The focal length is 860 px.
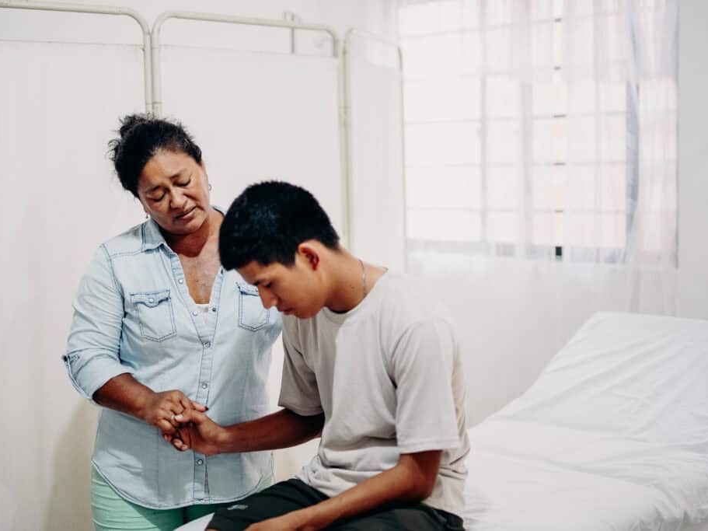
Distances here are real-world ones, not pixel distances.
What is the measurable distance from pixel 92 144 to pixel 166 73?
0.30 metres

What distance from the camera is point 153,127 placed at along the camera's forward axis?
1.82 m

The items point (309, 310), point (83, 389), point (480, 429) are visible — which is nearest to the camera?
point (309, 310)

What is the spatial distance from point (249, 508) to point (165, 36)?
240 centimetres

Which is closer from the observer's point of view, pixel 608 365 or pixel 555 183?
pixel 608 365

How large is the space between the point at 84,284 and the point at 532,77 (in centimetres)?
242

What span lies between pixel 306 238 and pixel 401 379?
0.30 m

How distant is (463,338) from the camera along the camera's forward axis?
411 cm

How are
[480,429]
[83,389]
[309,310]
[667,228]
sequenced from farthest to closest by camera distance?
[667,228], [480,429], [83,389], [309,310]

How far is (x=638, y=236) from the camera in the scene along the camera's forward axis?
11.3 feet

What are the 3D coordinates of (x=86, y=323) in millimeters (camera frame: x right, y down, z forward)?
(-577, 124, 1844)

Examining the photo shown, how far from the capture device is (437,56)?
159 inches

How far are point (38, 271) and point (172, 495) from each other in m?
0.79

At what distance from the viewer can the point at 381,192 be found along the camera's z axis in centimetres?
307

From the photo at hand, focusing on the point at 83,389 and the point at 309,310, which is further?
the point at 83,389

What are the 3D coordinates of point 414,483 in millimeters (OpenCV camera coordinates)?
(107, 386, 1518)

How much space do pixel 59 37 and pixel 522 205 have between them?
2.01 m

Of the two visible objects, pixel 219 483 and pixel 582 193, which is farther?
pixel 582 193

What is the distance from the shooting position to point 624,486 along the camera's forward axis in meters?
2.16

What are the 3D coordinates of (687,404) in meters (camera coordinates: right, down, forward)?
(1.00, 0.42, 2.59)

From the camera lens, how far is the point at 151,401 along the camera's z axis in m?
1.76

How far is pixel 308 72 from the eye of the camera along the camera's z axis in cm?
270

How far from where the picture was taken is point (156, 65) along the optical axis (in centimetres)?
239
